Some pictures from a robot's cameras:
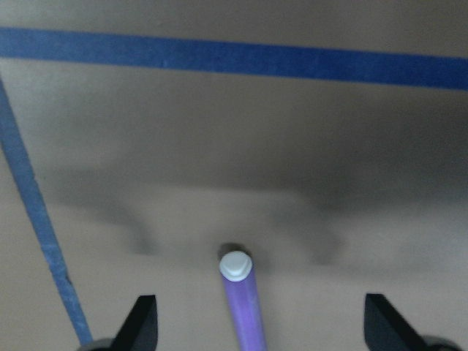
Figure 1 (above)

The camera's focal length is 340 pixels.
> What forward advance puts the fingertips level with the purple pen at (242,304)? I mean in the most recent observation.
Approximately 0.008m.
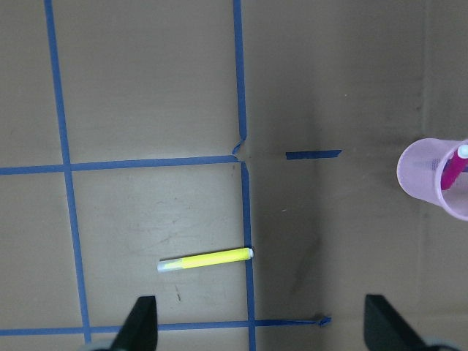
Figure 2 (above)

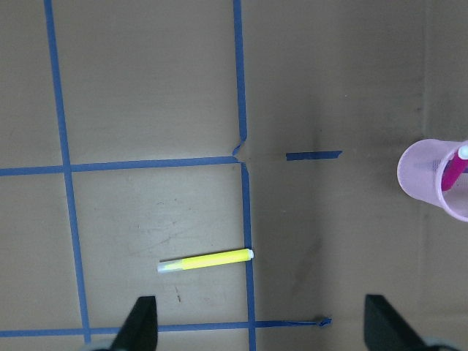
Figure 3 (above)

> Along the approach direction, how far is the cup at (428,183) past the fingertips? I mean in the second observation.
0.220m forward.
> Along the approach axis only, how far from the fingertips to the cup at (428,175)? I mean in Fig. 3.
Approximately 0.219m.
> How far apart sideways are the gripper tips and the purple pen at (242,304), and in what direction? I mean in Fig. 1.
Just about 0.009m left.
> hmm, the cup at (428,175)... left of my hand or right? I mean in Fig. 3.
I'd say right.
